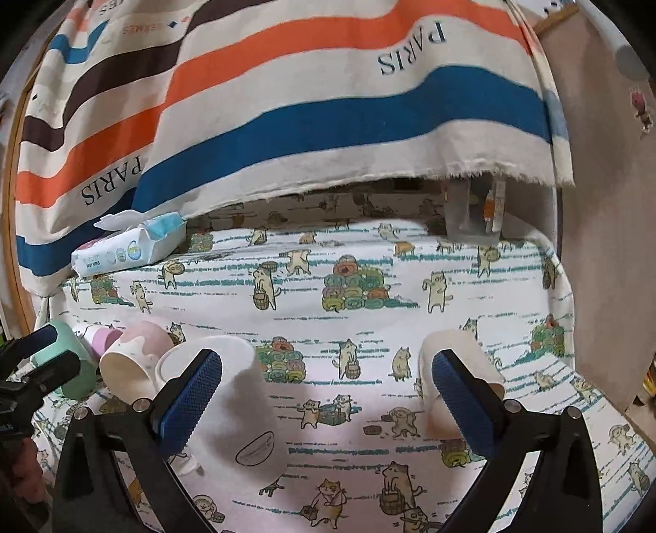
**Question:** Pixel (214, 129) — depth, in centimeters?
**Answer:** about 29.6 cm

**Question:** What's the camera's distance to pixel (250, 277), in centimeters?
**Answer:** about 28.1 cm

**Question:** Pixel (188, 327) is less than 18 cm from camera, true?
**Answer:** no

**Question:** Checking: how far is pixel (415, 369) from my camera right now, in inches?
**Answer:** about 11.2 in

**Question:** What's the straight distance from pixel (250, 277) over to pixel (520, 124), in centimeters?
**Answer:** about 34.6 cm

